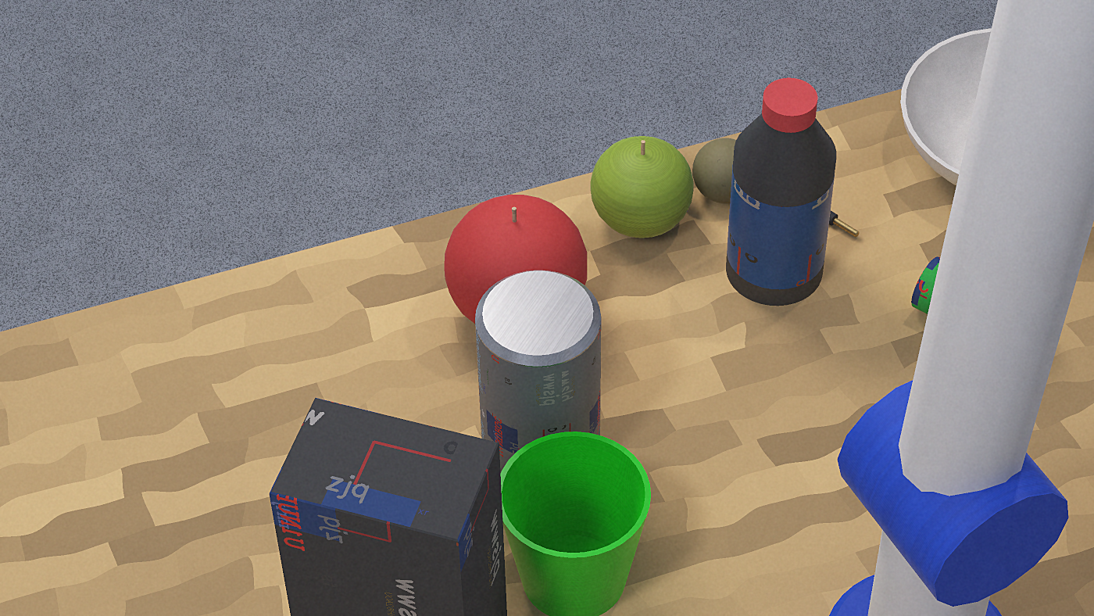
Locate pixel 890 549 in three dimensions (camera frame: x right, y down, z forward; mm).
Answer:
(163, 114, 1097)

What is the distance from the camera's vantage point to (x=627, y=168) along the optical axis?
4.496ft

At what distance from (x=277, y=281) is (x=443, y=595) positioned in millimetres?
340

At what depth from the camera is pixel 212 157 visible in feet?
9.115

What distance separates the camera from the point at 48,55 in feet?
9.506

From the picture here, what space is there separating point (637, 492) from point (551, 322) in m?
0.099

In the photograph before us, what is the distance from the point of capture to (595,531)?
4.124ft

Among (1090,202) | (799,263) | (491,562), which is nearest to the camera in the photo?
(1090,202)

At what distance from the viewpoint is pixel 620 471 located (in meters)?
1.217

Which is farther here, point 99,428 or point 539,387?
point 99,428

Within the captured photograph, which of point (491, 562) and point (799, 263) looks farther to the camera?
point (799, 263)

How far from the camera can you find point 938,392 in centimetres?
99.8

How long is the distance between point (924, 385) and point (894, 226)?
419 mm

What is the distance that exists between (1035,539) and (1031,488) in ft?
0.127

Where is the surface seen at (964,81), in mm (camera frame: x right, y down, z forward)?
(265, -144, 1472)

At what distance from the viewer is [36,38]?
291.7cm

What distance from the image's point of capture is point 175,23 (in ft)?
9.619
